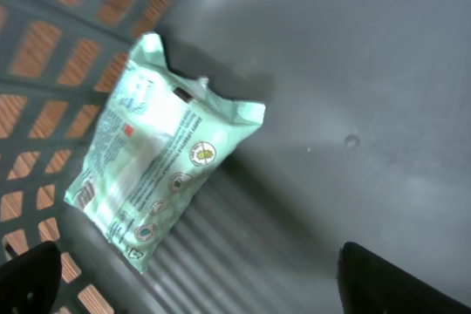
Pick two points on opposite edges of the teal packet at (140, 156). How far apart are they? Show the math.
True span ~ 10.4 cm
Opposite edges: (91, 219), (203, 78)
Apparent span = sqrt((203 - 91)**2 + (219 - 78)**2) = 180 px
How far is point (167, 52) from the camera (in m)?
0.164
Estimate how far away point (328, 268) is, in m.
0.153
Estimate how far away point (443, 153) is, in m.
0.127
